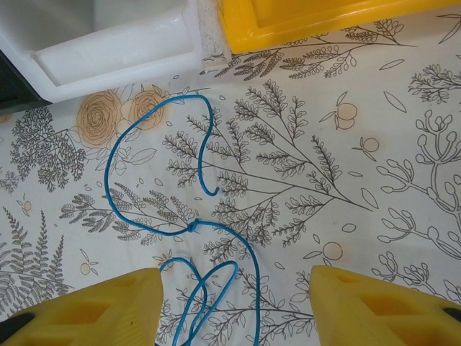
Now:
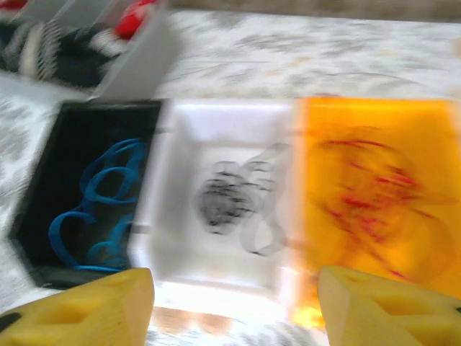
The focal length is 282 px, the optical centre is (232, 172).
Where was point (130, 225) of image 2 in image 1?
out of view
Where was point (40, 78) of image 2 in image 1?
out of view
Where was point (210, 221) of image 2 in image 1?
out of view
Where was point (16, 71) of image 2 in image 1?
out of view
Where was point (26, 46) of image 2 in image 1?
out of view
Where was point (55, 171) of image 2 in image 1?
out of view
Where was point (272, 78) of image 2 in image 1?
out of view
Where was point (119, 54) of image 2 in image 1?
out of view
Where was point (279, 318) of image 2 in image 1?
[204, 45]
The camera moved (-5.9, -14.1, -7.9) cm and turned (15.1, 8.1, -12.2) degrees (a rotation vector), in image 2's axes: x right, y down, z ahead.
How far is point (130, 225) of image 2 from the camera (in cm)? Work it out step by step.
In image 1: out of view, so can't triangulate
Depth by eye ≈ 22.2 cm
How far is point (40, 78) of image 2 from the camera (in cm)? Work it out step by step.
In image 1: out of view, so can't triangulate
Depth by eye ≈ 31.4 cm
